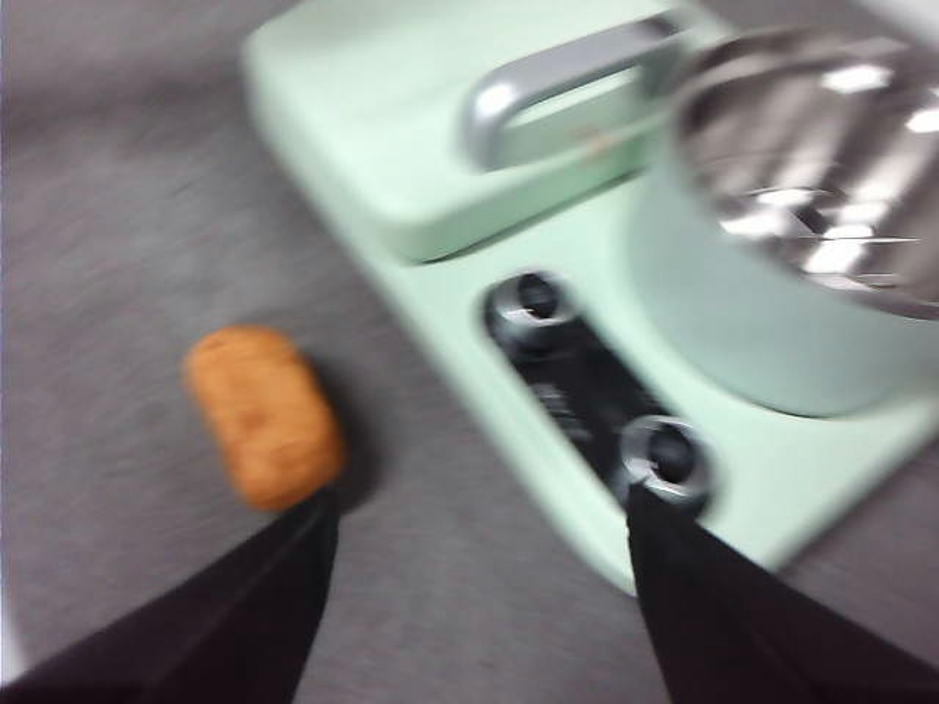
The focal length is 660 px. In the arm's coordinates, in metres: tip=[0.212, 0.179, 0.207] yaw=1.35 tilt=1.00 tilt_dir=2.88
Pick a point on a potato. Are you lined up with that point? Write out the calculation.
Potato: pixel (261, 402)
Going straight down, the gripper lands at: (446, 684)
Gap right in the image ~ -0.086 m
Gap up in the image ~ 0.099 m
Image right, in the arm's axes = (cos(yaw), sin(yaw)) = (cos(1.35), sin(1.35)) = (0.219, 0.976)
Image up, in the arm's axes = (-sin(yaw), cos(yaw)) = (-0.976, 0.219)
Move = gap right * image right + gap up * image up = -0.086 * (0.219, 0.976) + 0.099 * (-0.976, 0.219) = (-0.115, -0.062) m
New position = tip + move = (0.212, 0.179) + (-0.115, -0.062) = (0.097, 0.117) m
Distance to move = sqrt((-0.115)**2 + (-0.062)**2) = 0.131 m
Lined up (within 0.02 m)? 0.131 >= 0.02, so no
